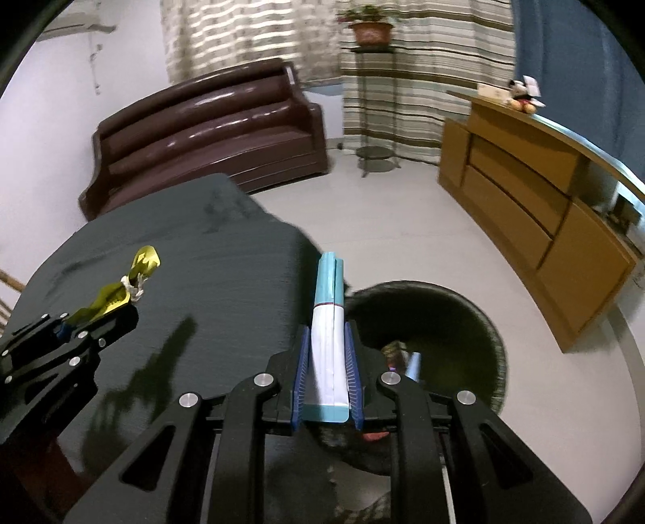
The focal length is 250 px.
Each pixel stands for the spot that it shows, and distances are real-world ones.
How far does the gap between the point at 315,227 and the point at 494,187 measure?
93.7cm

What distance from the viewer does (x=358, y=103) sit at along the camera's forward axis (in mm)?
1664

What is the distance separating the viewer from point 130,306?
0.121m

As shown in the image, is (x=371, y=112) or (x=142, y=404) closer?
(x=142, y=404)

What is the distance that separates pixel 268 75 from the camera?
5.043 ft

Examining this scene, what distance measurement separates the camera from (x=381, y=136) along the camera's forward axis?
5.614ft

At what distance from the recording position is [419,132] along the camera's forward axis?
160.1 cm

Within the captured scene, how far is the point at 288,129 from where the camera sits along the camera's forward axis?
1.627 m

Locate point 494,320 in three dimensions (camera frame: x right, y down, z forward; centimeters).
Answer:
(63.5, 18.5, 76.9)

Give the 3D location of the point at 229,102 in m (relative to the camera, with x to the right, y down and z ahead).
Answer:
(-0.777, -1.360, 1.543)

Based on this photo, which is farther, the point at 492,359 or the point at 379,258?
the point at 379,258

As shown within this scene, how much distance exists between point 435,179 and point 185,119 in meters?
2.002

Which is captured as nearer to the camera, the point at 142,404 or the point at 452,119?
the point at 142,404

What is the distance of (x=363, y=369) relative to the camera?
84mm

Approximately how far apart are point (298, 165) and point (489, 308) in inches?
56.71

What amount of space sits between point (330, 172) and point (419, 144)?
754 millimetres

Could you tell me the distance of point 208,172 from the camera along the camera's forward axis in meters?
1.392

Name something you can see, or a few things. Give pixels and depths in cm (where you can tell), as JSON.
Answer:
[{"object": "round dark bin", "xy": [435, 335], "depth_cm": 32.4}, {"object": "yellow wrapper", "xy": [113, 298]}]
